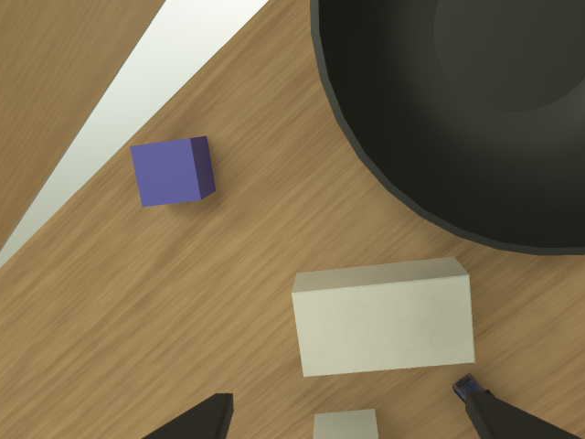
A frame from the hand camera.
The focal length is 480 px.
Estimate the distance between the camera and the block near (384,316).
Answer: 219mm
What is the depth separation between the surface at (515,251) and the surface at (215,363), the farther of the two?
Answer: 86mm
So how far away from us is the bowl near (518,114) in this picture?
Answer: 220mm
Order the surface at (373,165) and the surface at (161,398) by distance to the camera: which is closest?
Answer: the surface at (373,165)
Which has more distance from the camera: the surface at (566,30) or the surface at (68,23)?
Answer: the surface at (68,23)
